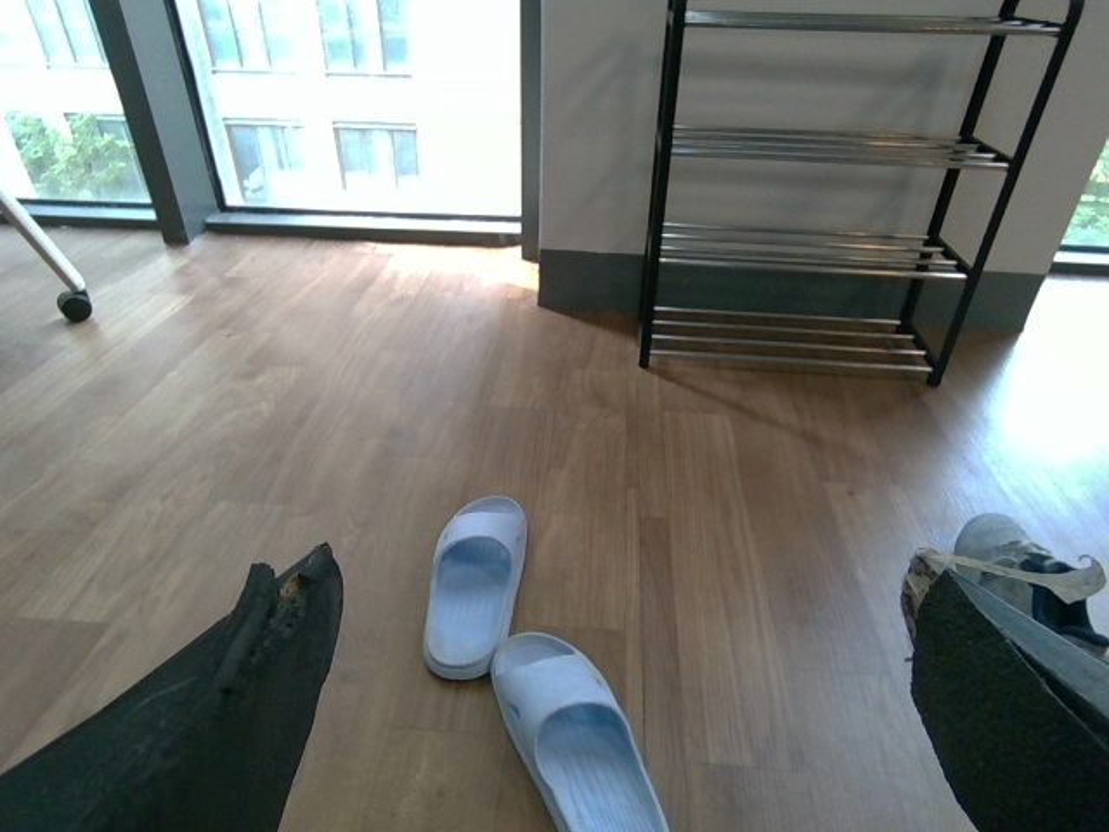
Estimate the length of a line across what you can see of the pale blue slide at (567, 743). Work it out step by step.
Physical span: about 8.8 cm
Endpoints: (525, 765), (624, 716)
Span in pixels = sqrt((624 - 525)^2 + (765 - 716)^2) = 110 px
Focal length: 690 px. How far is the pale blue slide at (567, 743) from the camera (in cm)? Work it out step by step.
Depth = focal length * physical span / span in pixels = 690 * 8.8 / 110 = 55.2 cm
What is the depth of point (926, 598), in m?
0.096
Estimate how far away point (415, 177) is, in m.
1.800
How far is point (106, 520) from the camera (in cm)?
83.7
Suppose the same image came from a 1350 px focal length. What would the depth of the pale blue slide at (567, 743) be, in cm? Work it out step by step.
Depth = focal length * physical span / span in pixels = 1350 * 8.8 / 110 = 108.0 cm
